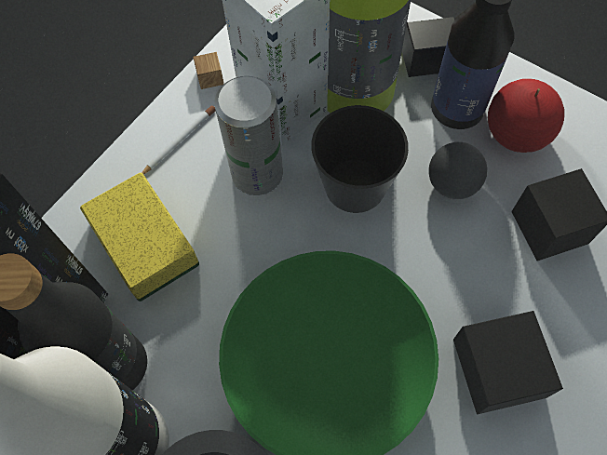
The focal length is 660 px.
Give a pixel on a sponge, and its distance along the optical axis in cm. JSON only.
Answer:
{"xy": [140, 236], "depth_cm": 61.8}

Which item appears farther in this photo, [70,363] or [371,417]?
[371,417]

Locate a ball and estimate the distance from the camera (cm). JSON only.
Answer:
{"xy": [457, 170], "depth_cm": 62.2}

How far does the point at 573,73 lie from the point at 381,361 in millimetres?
1136

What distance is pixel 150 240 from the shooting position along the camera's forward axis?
24.28 inches

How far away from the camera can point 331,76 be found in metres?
0.656

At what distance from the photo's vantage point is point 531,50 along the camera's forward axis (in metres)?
1.507

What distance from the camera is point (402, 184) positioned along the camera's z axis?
26.63 inches

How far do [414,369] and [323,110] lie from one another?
29.2cm

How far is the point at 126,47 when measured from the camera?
5.013 ft

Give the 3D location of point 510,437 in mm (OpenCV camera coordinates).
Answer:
(180, 183, 572)

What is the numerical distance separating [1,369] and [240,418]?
257mm

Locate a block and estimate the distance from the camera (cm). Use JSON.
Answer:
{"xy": [559, 214], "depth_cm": 59.7}

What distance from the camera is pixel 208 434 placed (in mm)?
532

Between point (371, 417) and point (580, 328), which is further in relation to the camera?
point (580, 328)

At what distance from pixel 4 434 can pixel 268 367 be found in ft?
0.877

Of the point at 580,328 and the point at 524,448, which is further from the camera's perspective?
the point at 580,328

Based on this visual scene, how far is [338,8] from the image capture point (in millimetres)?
566

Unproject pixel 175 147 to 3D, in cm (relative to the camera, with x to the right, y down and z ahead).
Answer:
(-13.4, -8.4, 69.5)

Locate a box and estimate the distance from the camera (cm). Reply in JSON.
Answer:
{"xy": [506, 362], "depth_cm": 55.4}

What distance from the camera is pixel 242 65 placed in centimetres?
63.6
